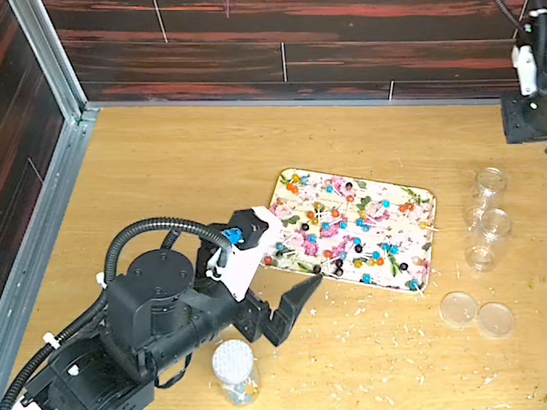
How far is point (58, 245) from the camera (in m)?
1.02
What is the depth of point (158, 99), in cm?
125.5
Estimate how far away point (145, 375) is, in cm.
51.0
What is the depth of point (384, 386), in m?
0.86
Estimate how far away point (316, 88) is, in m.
1.23
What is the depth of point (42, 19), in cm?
106.9
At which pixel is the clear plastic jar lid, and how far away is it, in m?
(458, 308), 0.934 m
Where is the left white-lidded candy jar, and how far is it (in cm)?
(233, 362), 76.3 cm
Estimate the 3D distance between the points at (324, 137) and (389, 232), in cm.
25.7
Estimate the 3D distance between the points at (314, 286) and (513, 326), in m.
0.43
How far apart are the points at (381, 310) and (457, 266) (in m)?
0.15
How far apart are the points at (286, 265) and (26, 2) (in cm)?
65.6
